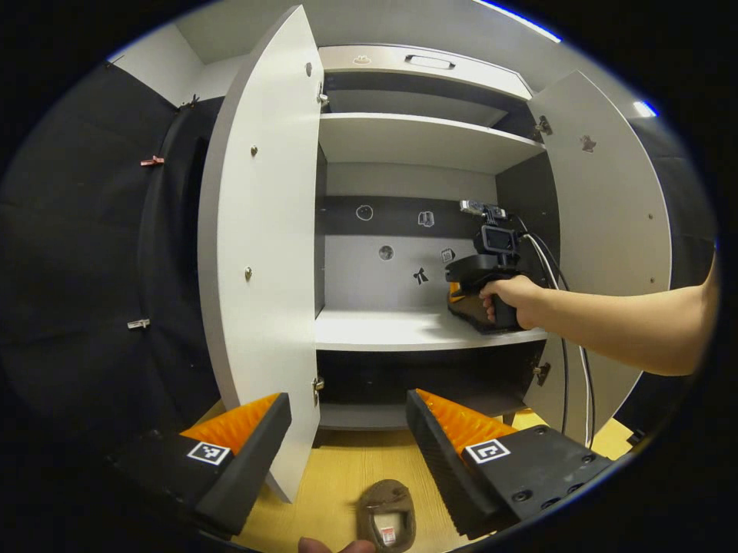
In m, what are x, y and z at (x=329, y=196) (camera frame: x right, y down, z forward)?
(-0.102, -0.243, 0.616)

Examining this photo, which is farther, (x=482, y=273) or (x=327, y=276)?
(x=327, y=276)

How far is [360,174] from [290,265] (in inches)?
18.85

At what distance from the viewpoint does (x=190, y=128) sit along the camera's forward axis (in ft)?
2.097

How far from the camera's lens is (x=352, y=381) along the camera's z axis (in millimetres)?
549

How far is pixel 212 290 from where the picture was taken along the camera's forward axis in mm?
113

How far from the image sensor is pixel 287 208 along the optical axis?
227mm

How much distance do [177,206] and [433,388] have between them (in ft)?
3.475

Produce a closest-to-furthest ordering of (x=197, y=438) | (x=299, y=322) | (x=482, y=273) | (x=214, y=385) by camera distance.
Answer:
(x=197, y=438) → (x=299, y=322) → (x=482, y=273) → (x=214, y=385)

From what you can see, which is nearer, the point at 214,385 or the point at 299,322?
the point at 299,322

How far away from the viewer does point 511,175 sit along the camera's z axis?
52.7 centimetres

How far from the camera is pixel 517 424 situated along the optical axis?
0.438m

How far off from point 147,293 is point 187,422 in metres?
0.655

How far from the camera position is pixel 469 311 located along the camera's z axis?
1.501ft

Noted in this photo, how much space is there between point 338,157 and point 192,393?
3.622 feet

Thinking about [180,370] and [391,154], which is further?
[180,370]

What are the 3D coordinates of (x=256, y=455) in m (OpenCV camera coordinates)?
(-0.047, 0.091, 0.072)

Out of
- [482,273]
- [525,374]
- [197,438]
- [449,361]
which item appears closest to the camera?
[197,438]

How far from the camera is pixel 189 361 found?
709 millimetres

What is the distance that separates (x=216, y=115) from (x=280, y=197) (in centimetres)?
102.1

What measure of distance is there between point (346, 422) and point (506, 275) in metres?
0.408

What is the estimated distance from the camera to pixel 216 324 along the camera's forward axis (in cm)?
11.6

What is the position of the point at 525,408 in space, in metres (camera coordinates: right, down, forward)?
(0.352, 0.321, 0.381)
